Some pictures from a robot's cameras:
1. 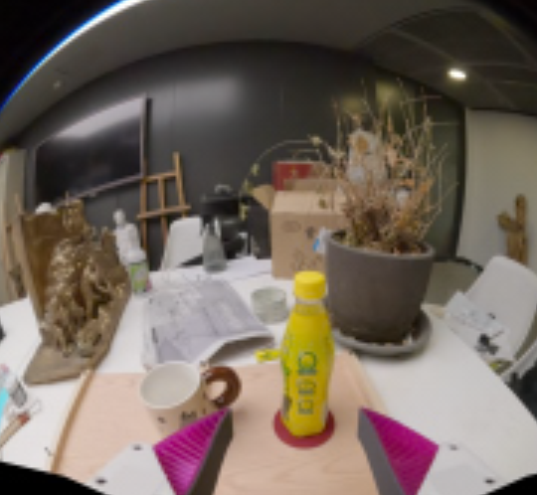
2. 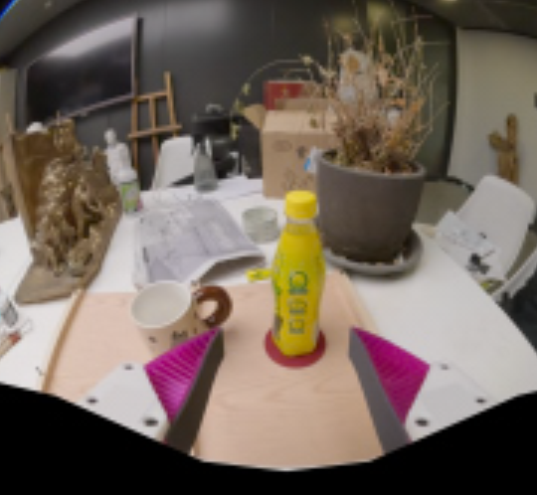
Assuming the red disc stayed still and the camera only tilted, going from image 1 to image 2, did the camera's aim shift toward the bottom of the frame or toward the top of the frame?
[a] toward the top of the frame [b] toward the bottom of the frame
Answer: b
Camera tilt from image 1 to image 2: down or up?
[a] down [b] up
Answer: a
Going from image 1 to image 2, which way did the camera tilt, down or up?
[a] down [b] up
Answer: a
